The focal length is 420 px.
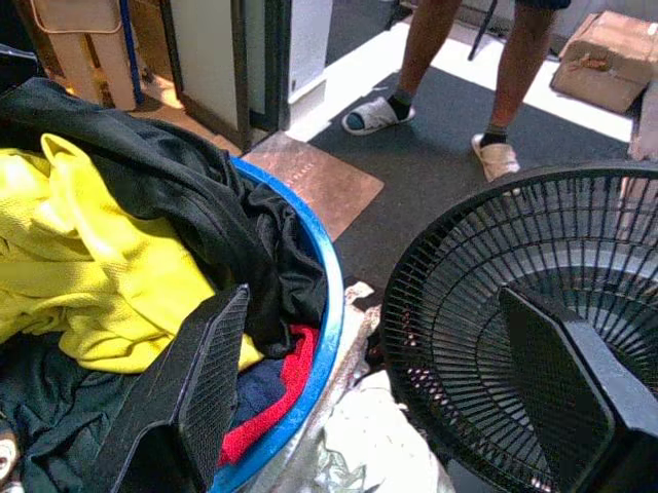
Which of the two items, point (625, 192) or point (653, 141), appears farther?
point (653, 141)

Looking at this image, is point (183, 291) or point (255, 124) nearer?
point (183, 291)

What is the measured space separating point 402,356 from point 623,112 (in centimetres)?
163.6

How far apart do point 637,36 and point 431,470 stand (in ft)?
5.641

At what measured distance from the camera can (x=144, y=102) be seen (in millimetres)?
1286

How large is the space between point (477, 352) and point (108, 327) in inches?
11.54

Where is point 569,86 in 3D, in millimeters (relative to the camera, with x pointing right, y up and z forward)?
(910, 592, 1552)

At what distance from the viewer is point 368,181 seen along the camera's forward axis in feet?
3.709

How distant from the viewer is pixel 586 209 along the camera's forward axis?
270mm

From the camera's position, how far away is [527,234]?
0.978 ft

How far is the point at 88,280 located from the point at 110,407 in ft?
0.241

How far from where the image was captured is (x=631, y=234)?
0.269 meters

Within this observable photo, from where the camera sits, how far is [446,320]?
0.369 meters

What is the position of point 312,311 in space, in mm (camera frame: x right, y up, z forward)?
(-11, -46, 282)

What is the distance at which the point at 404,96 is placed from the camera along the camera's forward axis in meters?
1.260

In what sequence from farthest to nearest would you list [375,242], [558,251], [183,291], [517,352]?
[375,242], [558,251], [183,291], [517,352]

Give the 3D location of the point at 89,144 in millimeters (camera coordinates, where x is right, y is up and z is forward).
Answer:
(-135, 57, 235)

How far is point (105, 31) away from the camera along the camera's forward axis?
1075 mm

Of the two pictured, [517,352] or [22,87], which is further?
[22,87]

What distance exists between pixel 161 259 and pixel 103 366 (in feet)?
0.233

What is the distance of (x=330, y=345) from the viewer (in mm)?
274

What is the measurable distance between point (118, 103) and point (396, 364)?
1.222 metres

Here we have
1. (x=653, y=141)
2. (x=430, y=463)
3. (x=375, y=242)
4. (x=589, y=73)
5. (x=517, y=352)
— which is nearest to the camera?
(x=517, y=352)
